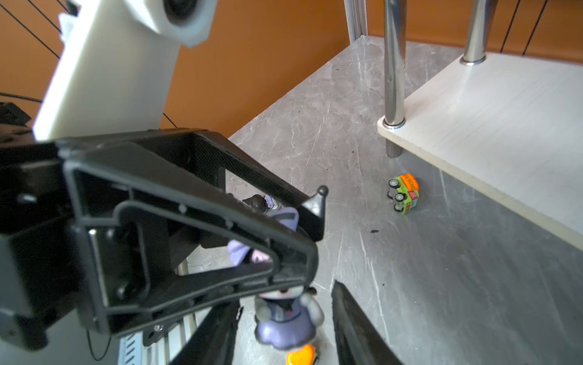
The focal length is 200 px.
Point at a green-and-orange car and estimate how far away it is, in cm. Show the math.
Pixel: (404, 186)
Opposite edges: (392, 199), (418, 186)
Size in the image = sqrt((418 - 392)^2 + (199 - 186)^2) = 29 px
Actual size: about 4.0 cm
Distance from the camera = focal length * actual size / size in the image = 200 * 4.0 / 29 = 27.6 cm
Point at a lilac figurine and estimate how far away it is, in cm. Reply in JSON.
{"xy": [286, 331], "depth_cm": 8.4}
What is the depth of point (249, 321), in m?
0.29
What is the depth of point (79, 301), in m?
0.08
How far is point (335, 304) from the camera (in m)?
0.09
